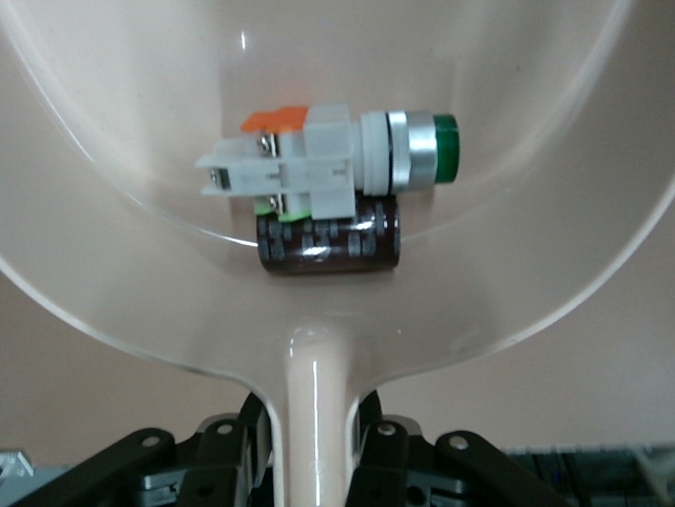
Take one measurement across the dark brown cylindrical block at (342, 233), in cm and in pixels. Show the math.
Real span ≈ 5.5 cm
Edge pixels: (256, 239), (399, 230)
Span in the image = √((399 - 256)² + (239 - 230)²) = 143 px
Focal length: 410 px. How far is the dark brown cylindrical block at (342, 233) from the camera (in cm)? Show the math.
Depth = focal length × real span / span in the image = 410 × 5.5 / 143 = 15.8 cm
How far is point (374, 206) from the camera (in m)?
0.158
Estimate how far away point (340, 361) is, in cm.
14.1
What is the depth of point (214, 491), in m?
0.085
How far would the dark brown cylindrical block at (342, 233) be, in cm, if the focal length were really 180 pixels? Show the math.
Depth = focal length × real span / span in the image = 180 × 5.5 / 143 = 6.9 cm
